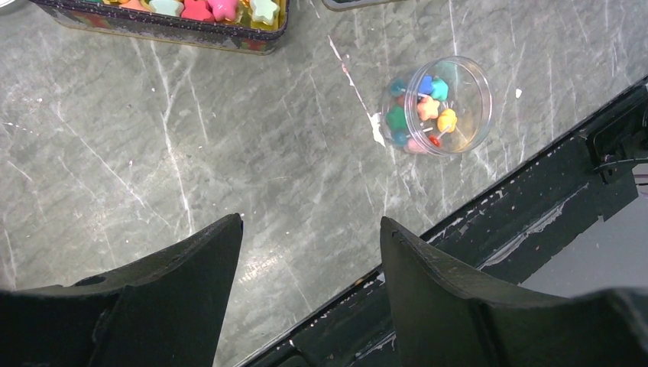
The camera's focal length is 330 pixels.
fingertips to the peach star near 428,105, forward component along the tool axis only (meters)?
approx. 0.175 m
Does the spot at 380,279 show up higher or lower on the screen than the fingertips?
lower
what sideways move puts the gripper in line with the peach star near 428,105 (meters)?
0.103 m right
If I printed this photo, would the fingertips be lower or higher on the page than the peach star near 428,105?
lower
